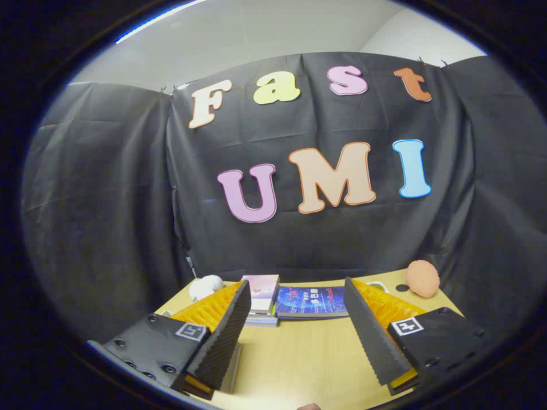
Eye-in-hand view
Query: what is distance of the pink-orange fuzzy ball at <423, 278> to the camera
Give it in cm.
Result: About 42 cm.
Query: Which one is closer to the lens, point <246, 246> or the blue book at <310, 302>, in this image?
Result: Pretty sure it's the blue book at <310, 302>.
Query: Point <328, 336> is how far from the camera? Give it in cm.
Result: Its depth is about 39 cm.
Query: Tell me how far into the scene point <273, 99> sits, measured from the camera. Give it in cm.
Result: It's 79 cm away.
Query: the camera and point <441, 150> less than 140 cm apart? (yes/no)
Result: yes
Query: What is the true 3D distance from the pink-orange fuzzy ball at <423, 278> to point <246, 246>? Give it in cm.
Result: It comes to 82 cm.
